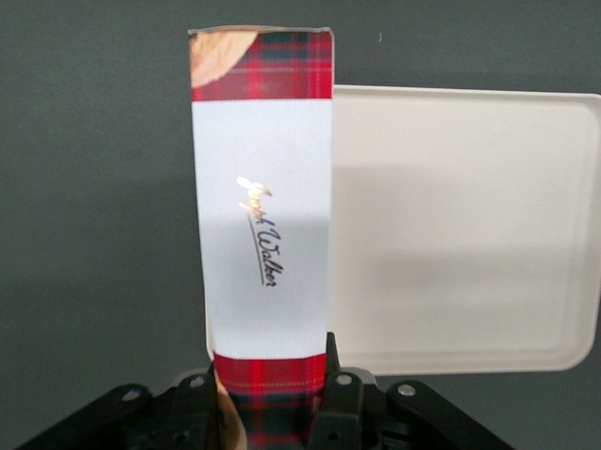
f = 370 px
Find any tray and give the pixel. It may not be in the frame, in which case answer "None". [469, 235]
